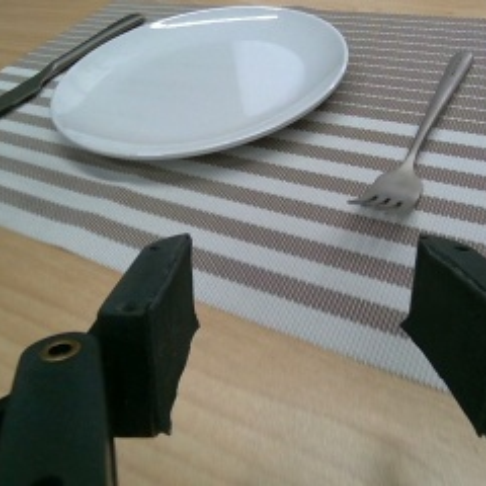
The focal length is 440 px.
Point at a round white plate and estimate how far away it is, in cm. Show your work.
Pixel: (201, 82)
Endpoints: (53, 115), (346, 50)
Span in the image = sqrt((346 - 53)^2 + (115 - 50)^2) = 300 px
Actual span: about 19.4 cm
Distance from the camera = focal length * actual span / span in the image = 440 * 19.4 / 300 = 28.5 cm
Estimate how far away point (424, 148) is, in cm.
23.5
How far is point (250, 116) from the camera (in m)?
0.272
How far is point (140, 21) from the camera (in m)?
0.416
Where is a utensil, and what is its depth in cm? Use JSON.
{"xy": [27, 88], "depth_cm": 34.4}
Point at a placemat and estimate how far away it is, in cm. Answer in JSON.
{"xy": [304, 258], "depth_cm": 19.6}
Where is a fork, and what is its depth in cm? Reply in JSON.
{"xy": [395, 191], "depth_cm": 21.2}
